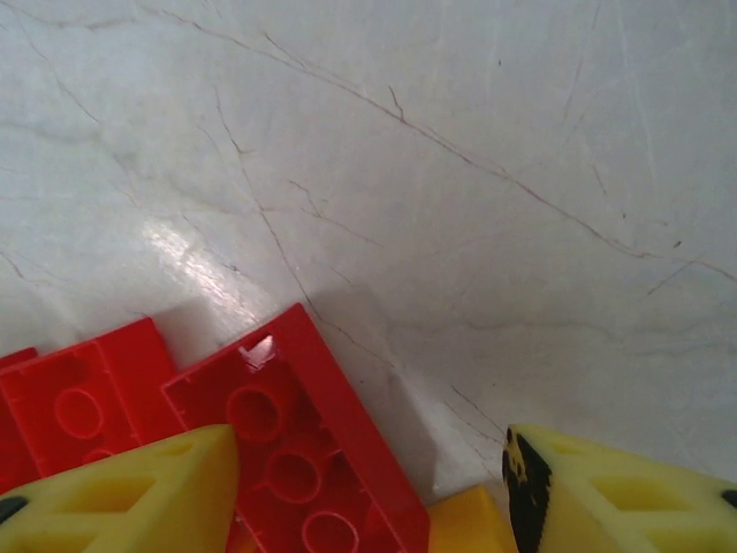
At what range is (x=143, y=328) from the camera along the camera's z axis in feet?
0.39

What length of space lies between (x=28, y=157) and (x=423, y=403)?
12.3 centimetres

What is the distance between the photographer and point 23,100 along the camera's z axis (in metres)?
0.12

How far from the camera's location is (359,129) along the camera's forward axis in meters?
0.10

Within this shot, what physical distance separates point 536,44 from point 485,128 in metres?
0.02

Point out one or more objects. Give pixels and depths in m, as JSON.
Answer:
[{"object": "red brick", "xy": [302, 453], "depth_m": 0.097}]

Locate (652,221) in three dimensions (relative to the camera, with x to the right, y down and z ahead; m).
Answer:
(0.062, -0.012, 0.096)

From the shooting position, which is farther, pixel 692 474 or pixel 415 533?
pixel 415 533

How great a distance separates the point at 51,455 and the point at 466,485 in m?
0.11

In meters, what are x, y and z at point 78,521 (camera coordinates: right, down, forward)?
(-0.037, 0.032, 0.058)

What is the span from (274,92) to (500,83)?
0.05 meters

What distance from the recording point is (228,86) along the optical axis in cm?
10.7

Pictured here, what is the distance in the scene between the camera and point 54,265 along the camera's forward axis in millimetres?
125

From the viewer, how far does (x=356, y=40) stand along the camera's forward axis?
0.10m

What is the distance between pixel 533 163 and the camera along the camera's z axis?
0.10m

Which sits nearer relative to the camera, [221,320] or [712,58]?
[712,58]

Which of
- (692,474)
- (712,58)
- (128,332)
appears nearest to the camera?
(692,474)

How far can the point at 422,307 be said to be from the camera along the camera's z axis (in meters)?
0.11
